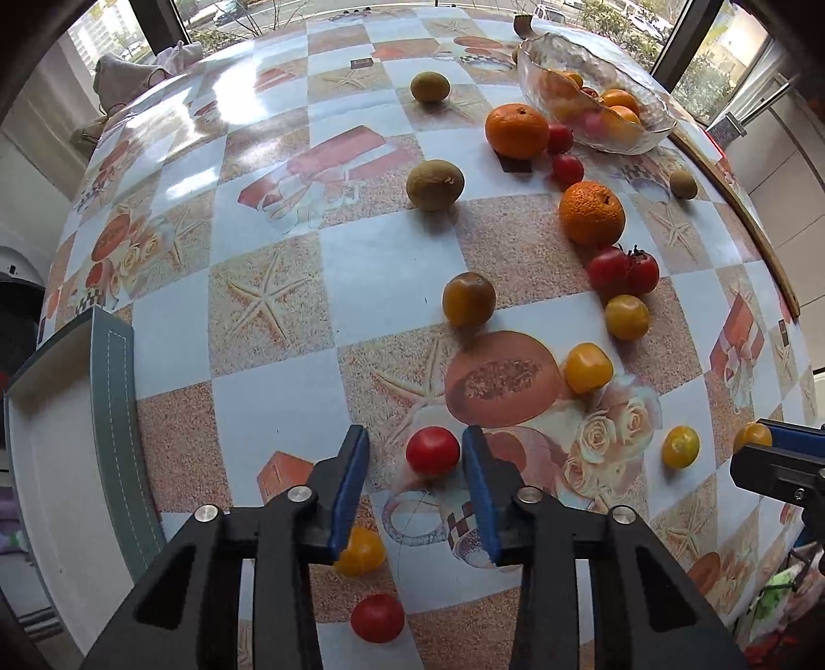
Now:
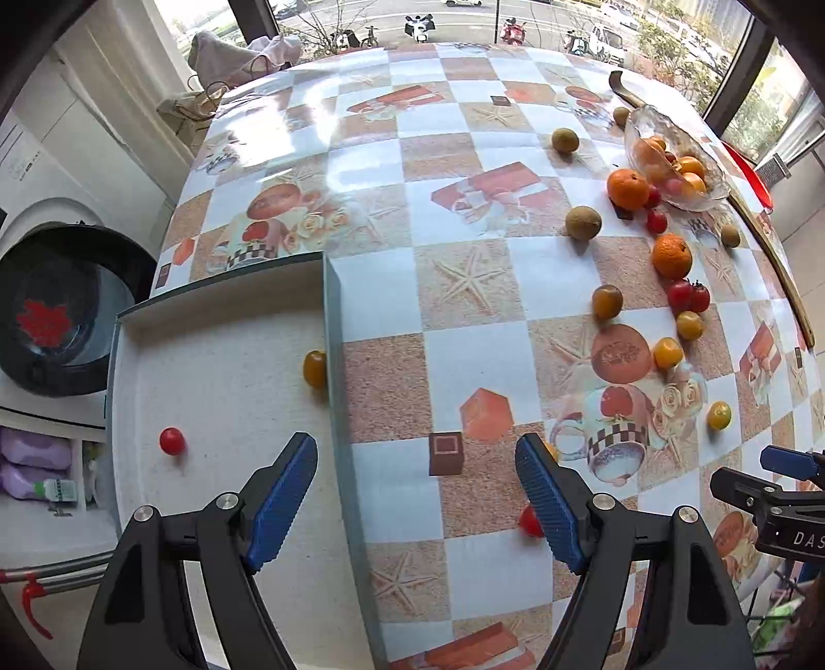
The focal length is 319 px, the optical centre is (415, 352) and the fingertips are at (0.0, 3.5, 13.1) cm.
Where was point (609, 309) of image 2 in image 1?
[469, 312]
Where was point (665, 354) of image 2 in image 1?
[581, 372]
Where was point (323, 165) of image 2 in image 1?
[155, 184]
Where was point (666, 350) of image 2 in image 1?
[583, 365]
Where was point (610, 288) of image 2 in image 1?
[469, 278]
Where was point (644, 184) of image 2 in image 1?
[539, 120]
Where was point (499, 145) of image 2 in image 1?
[340, 112]
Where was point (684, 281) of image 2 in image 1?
[614, 249]
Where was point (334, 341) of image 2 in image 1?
[114, 407]
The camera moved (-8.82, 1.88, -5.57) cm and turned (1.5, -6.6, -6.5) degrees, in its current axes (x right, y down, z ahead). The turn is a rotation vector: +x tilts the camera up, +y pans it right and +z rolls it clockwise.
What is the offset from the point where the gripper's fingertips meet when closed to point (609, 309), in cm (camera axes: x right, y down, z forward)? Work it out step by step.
Match in image 1: (469, 312)
Lens distortion: too large to triangulate
Depth ~ 17.7 cm
Right of the camera ~ 12.5 cm
Down from the camera ~ -2.7 cm
From the fingertips = (right, down, depth) - fingertips = (12.5, -2.7, 17.7) - (0.0, 3.5, 13.1) = (12.5, -6.2, 4.6) cm
Would the fingertips close on that exact spot? no
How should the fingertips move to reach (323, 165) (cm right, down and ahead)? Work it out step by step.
Match in image 1: (155, 184)
Lens distortion: too large to triangulate
Depth ~ 24.3 cm
Right of the camera ~ -8.4 cm
Down from the camera ~ -16.9 cm
From the fingertips = (right, down, depth) - fingertips = (-8.4, -16.9, 24.3) - (0.0, 3.5, 13.1) = (-8.4, -20.4, 11.2) cm
Would the fingertips close on that exact spot? no
